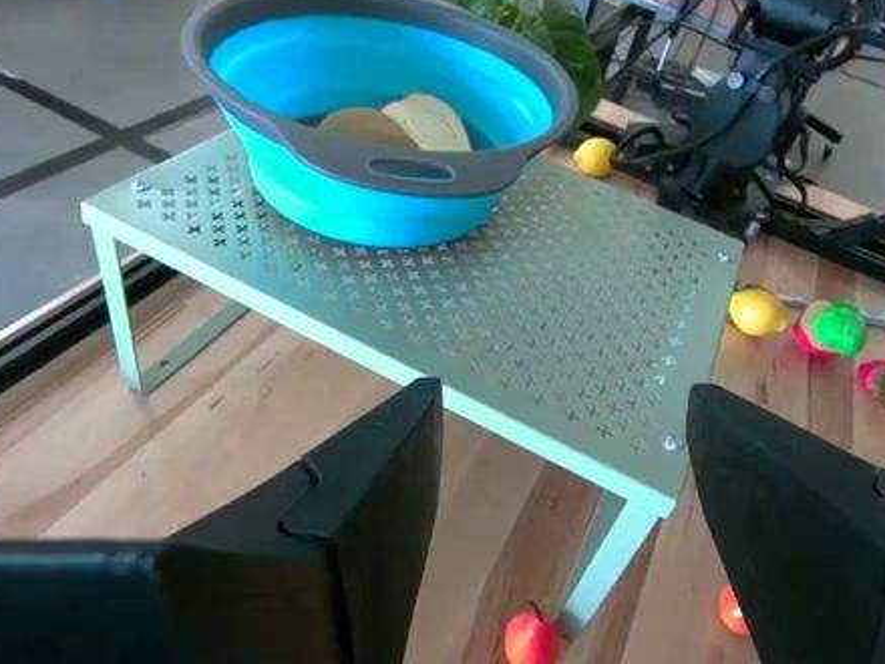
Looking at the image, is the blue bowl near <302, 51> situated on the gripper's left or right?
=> left
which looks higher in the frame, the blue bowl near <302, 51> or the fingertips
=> the blue bowl near <302, 51>
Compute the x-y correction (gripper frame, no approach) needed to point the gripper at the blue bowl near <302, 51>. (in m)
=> left by 0.133 m and up by 0.067 m
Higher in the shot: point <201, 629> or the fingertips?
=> the fingertips
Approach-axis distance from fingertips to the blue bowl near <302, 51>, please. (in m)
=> 0.323 m
